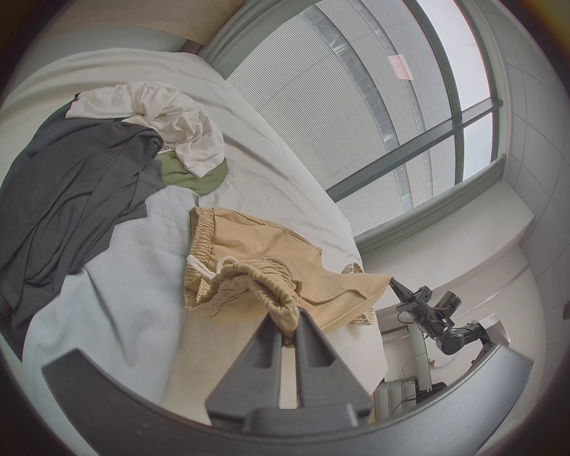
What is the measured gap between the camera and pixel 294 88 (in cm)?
84.2

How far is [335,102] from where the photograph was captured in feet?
2.993

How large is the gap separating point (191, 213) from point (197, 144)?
0.154 meters

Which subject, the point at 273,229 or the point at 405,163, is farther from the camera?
the point at 405,163

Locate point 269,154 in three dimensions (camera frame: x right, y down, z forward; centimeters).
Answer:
(-6.4, -30.7, 60.4)

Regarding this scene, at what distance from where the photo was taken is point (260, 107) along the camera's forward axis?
921 mm

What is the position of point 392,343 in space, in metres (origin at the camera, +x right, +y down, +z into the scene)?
(1.610, 1.718, 1.634)

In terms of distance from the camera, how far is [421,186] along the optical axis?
130.1cm

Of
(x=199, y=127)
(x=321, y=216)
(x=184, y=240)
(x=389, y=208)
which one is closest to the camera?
(x=184, y=240)

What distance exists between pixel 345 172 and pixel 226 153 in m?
1.280

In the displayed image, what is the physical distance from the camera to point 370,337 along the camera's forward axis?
2.126 ft

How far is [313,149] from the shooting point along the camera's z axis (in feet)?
3.905

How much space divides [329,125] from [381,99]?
49.5cm

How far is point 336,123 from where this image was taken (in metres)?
1.030

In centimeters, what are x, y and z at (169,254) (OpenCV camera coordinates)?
(-14.7, 3.4, 16.6)

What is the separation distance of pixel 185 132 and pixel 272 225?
0.283 meters

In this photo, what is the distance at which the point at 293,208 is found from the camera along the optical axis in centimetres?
56.5

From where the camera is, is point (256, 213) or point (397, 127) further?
point (397, 127)

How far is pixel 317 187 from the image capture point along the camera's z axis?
1.102m

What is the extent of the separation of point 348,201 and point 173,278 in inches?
62.54

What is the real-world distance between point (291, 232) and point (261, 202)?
124mm

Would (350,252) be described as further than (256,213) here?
Yes

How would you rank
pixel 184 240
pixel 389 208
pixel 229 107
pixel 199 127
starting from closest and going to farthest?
1. pixel 184 240
2. pixel 199 127
3. pixel 229 107
4. pixel 389 208
